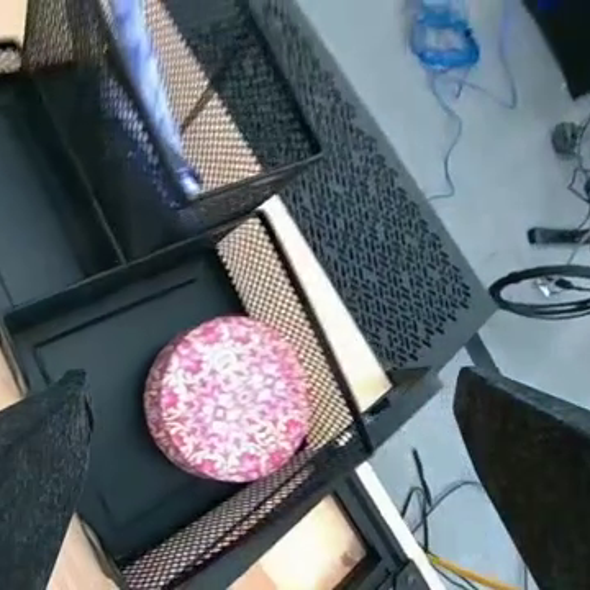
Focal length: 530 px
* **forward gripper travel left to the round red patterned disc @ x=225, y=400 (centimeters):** 7
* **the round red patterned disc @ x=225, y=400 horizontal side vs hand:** left
